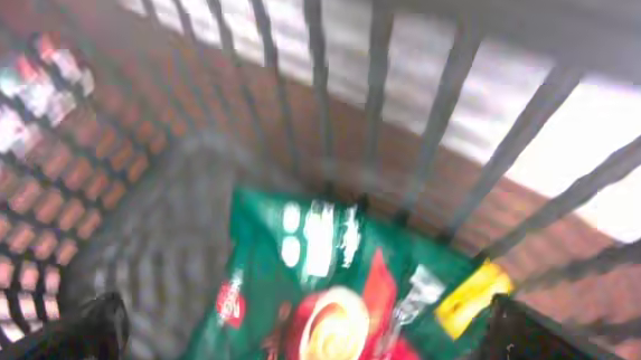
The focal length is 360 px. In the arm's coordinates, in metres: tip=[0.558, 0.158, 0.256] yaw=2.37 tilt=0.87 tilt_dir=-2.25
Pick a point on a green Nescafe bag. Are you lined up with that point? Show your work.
Green Nescafe bag: pixel (345, 305)
Where the gripper would land if lowered vertically: (335, 333)
Error right in the image: about 0.007 m
Error up in the image: about 0.018 m
Image right, in the arm's axes = (cos(yaw), sin(yaw)) = (cos(2.37), sin(2.37)) = (-0.717, 0.697)
Image up, in the arm's axes = (-sin(yaw), cos(yaw)) = (-0.697, -0.717)
Move = error right * image right + error up * image up = 0.007 * (-0.717, 0.697) + 0.018 * (-0.697, -0.717) = (-0.018, -0.008) m
New position = tip + move = (0.558, 0.158) + (-0.018, -0.008) = (0.540, 0.150) m
Length of the move = sqrt((-0.018)^2 + (-0.008)^2) = 0.01970 m
Lined up (within 0.02 m)? 0.01970 < 0.02, so yes
